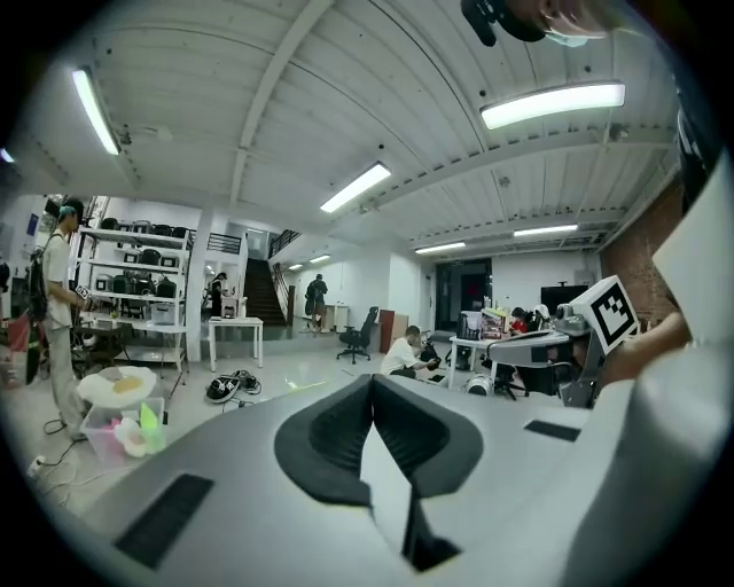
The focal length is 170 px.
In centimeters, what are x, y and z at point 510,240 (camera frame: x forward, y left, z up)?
(328.4, -336.1, 125.3)

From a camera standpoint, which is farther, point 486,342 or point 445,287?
point 445,287

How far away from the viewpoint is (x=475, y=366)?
2746 millimetres

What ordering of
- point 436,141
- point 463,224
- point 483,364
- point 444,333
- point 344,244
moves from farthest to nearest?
point 444,333 > point 344,244 > point 463,224 > point 483,364 > point 436,141

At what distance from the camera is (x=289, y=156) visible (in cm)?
168.0

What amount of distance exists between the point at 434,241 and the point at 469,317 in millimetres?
2573

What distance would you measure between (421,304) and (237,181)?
4.844 metres

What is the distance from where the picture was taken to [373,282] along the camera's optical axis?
166.02 inches

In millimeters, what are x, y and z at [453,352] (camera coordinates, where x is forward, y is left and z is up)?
(1895, -1032, -713)

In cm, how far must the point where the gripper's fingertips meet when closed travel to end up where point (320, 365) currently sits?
304.8

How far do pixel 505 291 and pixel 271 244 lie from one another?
275.99 inches

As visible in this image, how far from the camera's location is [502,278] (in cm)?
405.7

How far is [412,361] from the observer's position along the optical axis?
6.221 feet

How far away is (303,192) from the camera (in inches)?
96.40

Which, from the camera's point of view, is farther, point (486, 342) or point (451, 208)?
point (451, 208)

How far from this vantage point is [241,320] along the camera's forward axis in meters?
2.333

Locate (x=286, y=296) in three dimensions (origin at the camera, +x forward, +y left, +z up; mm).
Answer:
(4929, 2457, -89)

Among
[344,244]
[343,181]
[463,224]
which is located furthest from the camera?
[344,244]

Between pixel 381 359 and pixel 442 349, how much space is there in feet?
5.919

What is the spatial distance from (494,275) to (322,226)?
185.22 inches

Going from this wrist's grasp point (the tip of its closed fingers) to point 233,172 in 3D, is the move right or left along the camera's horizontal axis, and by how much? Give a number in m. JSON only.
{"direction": "left", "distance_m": 1.925}

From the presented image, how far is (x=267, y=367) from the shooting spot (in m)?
2.402

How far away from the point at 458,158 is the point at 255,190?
2.997 meters

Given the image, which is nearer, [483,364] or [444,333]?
[483,364]

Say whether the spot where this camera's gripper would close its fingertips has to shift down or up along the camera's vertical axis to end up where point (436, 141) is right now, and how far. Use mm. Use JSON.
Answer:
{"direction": "up", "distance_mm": 1678}

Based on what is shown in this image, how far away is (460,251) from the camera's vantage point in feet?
14.767

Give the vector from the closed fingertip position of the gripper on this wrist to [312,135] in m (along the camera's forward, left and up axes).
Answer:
(1.299, 0.592, 1.728)
